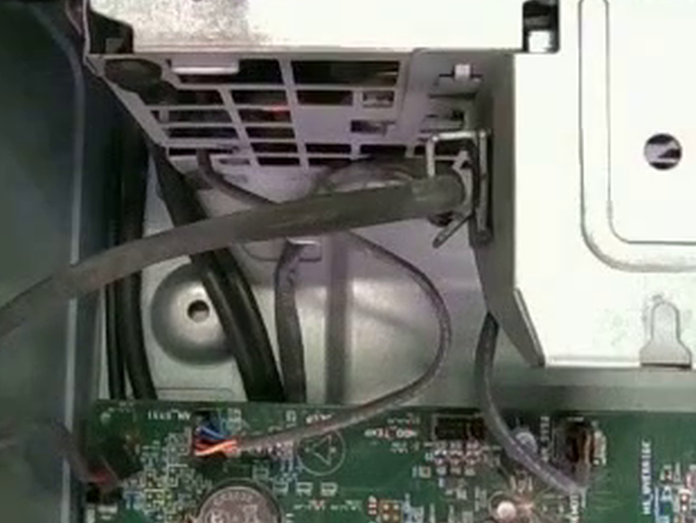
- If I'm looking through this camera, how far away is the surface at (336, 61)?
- 16.2 cm
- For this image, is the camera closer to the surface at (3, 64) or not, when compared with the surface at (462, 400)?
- yes
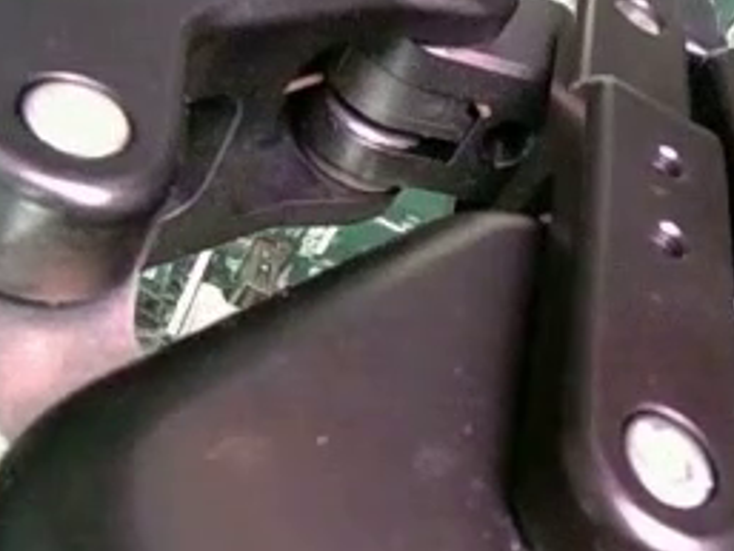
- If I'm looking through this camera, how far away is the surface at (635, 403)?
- 6.3 cm
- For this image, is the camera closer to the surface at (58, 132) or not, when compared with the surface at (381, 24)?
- yes
